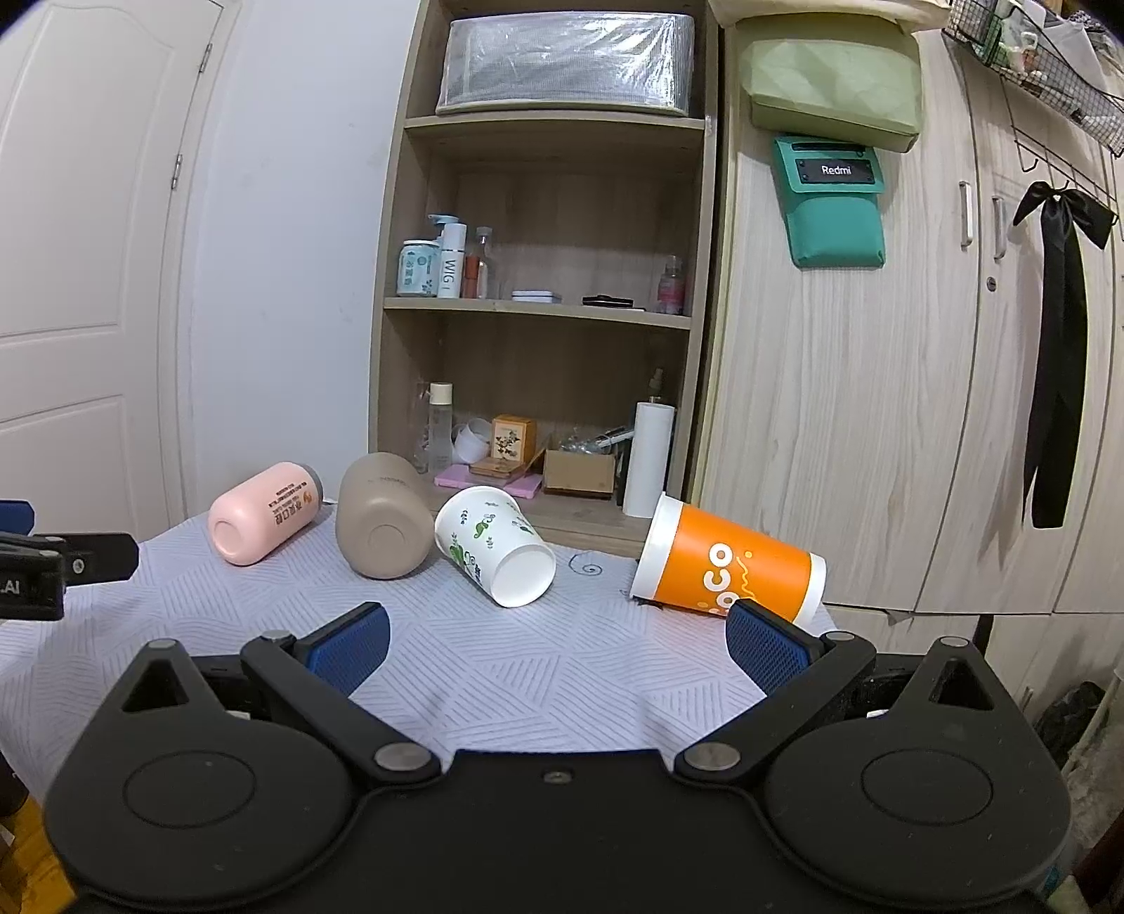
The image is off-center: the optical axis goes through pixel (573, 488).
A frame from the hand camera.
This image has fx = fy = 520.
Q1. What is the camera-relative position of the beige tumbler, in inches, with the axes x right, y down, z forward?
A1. -4.9, 1.0, 14.0

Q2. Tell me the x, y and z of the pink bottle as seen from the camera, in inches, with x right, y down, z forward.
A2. -9.1, 1.0, 13.6

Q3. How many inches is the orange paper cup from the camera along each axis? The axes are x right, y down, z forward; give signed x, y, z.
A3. 3.7, 2.0, 13.5

